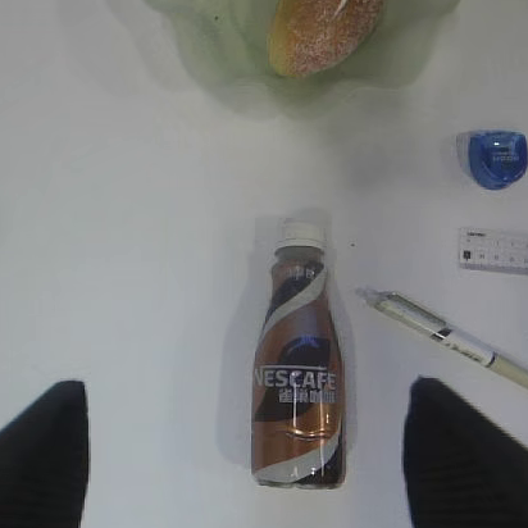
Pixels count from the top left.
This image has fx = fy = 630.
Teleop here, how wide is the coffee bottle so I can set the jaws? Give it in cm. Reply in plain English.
Best guess: 5.1 cm.
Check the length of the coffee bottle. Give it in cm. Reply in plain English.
My estimate is 16.3 cm.
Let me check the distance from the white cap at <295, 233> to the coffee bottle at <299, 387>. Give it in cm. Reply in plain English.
roughly 10.1 cm
